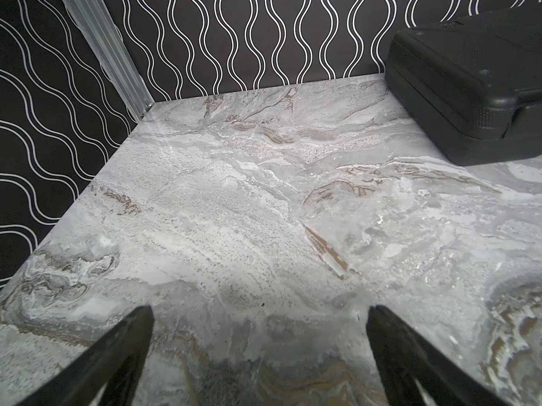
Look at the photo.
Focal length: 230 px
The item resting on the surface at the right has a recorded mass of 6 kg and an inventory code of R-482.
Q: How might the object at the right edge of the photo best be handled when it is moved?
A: Grip it firmly and keep it level
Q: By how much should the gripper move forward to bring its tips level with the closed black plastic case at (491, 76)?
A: 0.138 m
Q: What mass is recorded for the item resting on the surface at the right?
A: 6 kg
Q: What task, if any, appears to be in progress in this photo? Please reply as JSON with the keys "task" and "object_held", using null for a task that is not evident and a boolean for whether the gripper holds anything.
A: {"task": null, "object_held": false}
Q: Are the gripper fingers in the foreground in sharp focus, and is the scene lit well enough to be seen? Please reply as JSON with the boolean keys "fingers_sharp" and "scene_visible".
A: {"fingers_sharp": false, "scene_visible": true}
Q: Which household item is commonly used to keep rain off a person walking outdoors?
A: An umbrella
